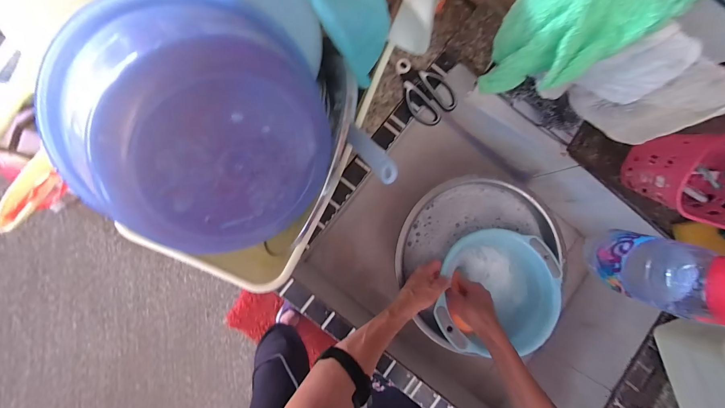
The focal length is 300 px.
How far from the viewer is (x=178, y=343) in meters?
1.114

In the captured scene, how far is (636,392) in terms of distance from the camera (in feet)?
1.804

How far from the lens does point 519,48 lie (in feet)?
1.096

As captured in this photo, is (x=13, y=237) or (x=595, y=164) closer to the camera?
(x=595, y=164)

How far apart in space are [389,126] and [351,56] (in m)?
0.227

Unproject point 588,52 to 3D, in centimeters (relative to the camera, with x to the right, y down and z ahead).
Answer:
(22.2, -14.8, 29.8)

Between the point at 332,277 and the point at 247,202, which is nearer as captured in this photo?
the point at 247,202

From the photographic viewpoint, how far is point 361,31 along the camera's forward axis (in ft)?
0.987

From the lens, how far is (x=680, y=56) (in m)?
0.273

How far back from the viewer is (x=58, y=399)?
104.1 cm

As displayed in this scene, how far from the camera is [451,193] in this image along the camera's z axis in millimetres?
628

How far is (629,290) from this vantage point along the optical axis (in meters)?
0.328

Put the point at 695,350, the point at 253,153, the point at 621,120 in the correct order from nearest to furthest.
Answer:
the point at 253,153 → the point at 621,120 → the point at 695,350

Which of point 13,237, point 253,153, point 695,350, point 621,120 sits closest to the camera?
point 253,153

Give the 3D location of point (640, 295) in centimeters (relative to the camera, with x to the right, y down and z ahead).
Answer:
(28.7, 9.5, 31.4)

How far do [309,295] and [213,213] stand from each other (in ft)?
0.932

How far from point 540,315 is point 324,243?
1.523 ft

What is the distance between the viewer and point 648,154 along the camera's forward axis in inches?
17.90

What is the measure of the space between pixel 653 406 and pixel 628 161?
0.450 metres

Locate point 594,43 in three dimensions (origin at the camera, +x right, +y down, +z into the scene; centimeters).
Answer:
(22.2, -15.3, 29.1)

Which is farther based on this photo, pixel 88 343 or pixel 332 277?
pixel 88 343

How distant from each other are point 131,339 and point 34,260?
43.0 centimetres

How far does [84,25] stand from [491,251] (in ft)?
2.292
